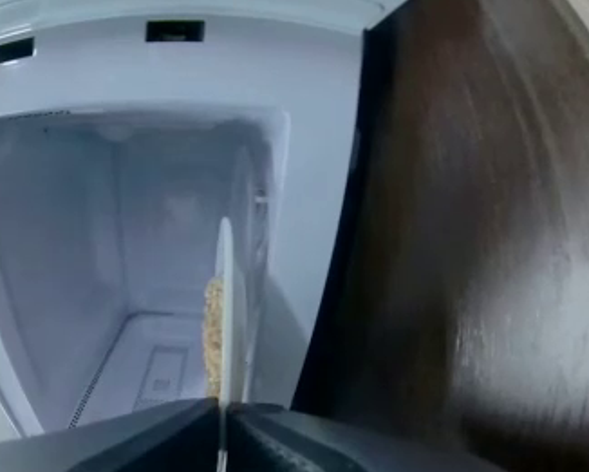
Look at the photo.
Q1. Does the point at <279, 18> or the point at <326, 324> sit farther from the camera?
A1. the point at <326, 324>

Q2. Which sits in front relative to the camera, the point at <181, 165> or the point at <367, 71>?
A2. the point at <367, 71>

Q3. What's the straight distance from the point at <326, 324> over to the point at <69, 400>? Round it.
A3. ~0.26 m

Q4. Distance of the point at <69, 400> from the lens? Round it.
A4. ~0.18 m

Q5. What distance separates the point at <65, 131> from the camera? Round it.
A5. ~0.18 m

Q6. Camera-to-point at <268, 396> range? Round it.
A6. ~0.16 m

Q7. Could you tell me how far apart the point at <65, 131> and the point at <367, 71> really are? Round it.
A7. ~0.24 m

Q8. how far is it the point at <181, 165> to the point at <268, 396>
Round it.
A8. ~0.31 m

